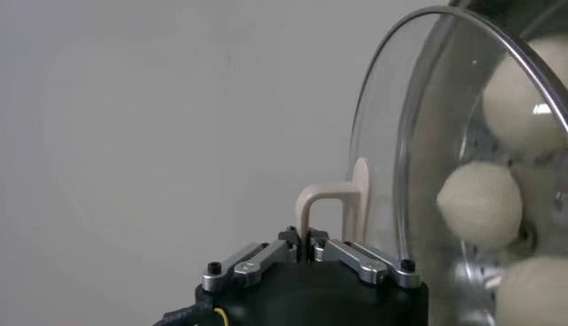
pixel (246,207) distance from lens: 0.53 metres
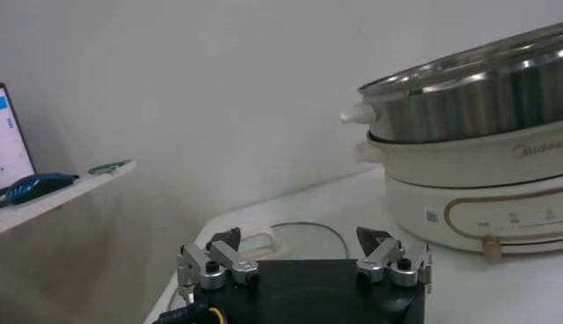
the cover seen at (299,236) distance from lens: 0.53 metres
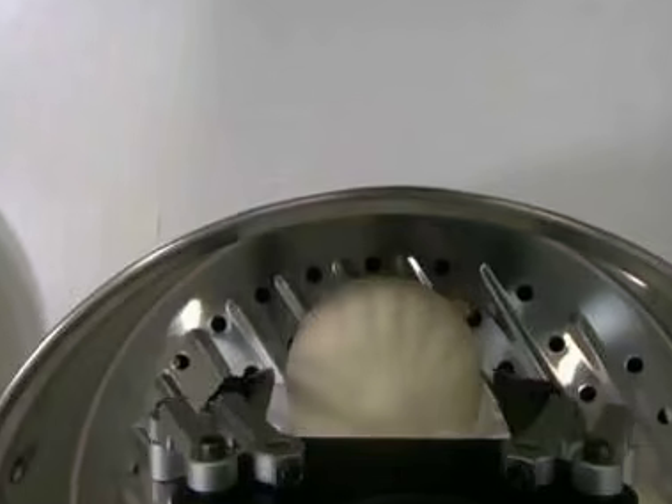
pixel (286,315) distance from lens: 0.25 metres
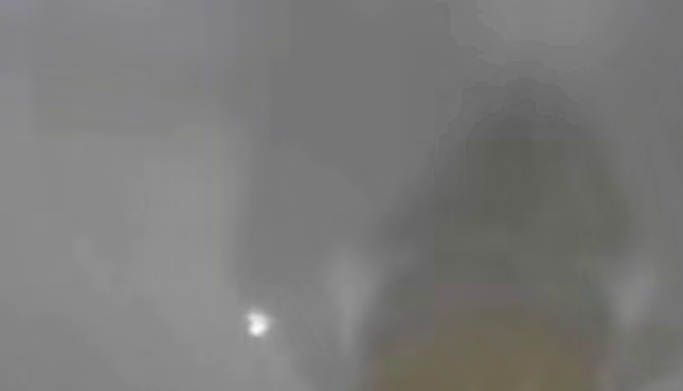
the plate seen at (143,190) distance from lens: 0.24 metres
